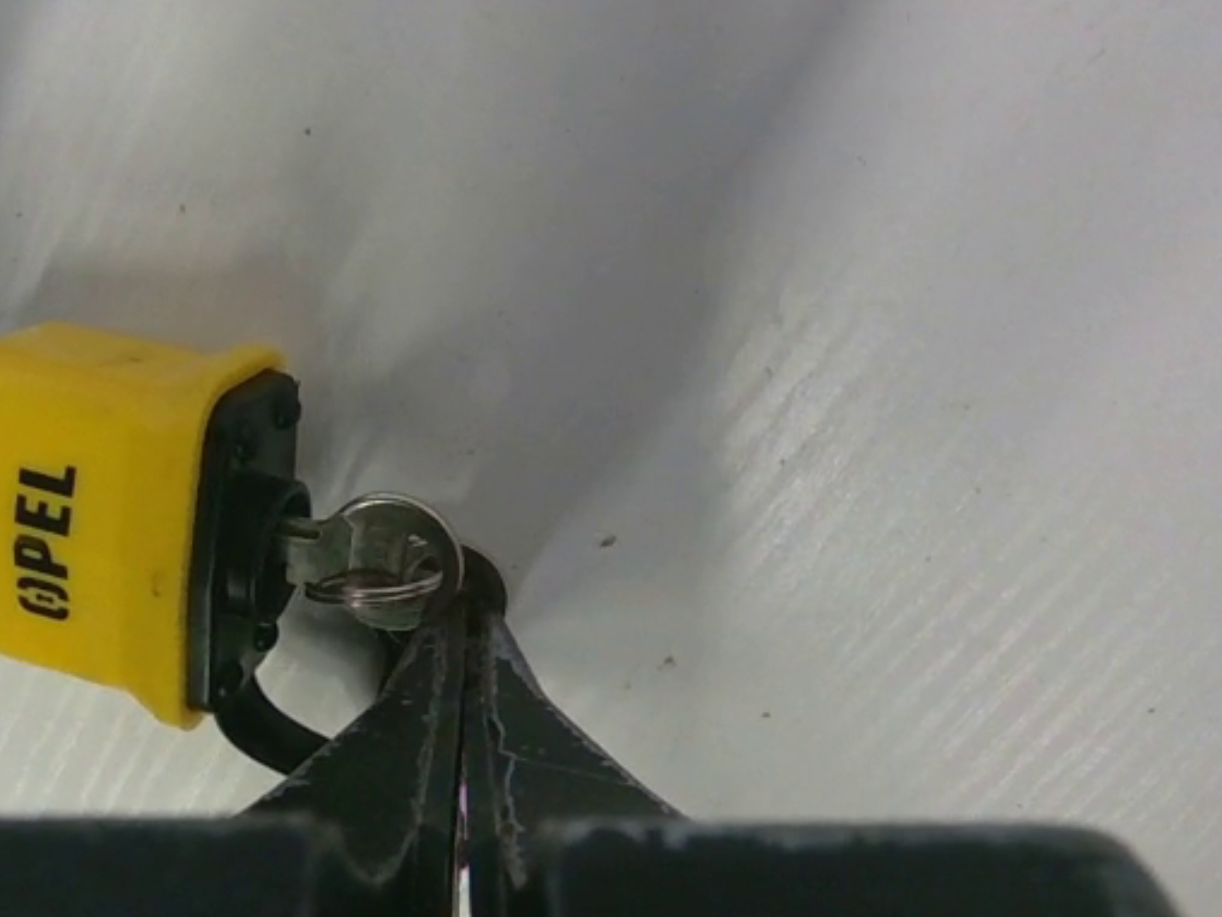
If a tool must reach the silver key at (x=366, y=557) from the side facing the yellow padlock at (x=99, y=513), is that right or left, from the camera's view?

left

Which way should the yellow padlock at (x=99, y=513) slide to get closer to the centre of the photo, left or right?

right

